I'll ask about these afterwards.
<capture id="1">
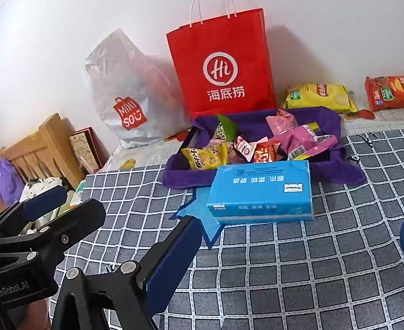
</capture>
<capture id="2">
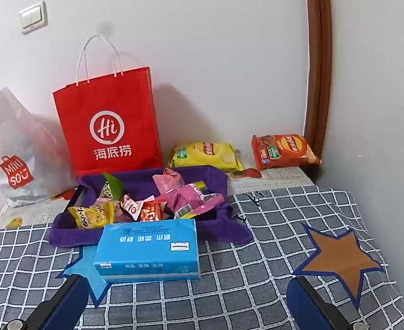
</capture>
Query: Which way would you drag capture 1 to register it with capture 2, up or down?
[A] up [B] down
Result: B
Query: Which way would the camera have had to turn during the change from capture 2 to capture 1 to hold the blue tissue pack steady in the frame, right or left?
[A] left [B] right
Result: B
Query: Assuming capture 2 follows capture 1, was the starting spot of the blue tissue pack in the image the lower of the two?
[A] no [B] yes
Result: A
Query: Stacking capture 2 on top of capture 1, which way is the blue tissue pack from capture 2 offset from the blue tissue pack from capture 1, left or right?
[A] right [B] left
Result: B
